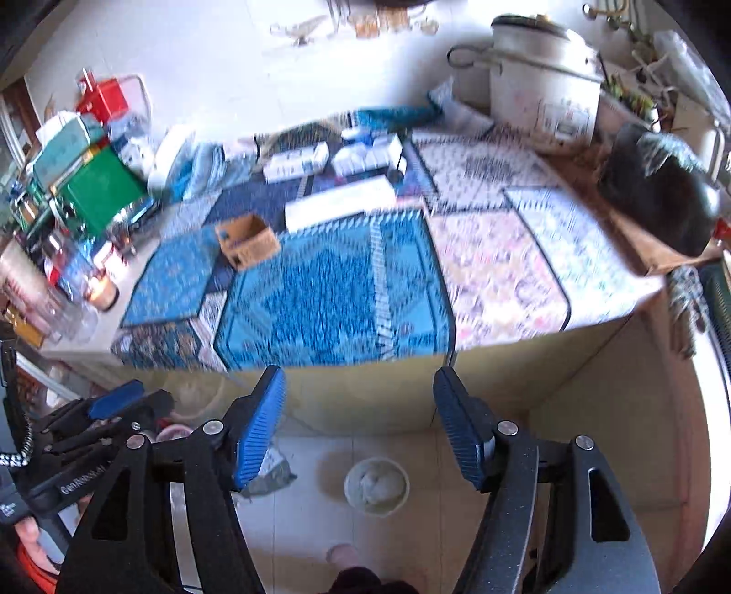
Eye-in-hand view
(1) Camera distance of pixel (598, 279)?
Solution: 23.8 centimetres
(2) Does the crumpled grey wrapper at (270, 475) or pixel (570, 258) sit farther from the camera?
Solution: the crumpled grey wrapper at (270, 475)
(3) Check whether pixel (324, 113) lies at a greater depth than pixel (315, 431). Return a boolean.
Solution: false
(4) So how far is pixel (589, 202) from the crumpled grey wrapper at (270, 475)?
Solution: 111.4 centimetres
(5) What's the depth of pixel (360, 538) in this frame?
Solution: 66.4 centimetres
(6) Give me the range from the camera to pixel (589, 202).
Solution: 30.7 centimetres
(7) Now find how far pixel (420, 258) is from pixel (315, 431).
Solution: 68.2 centimetres
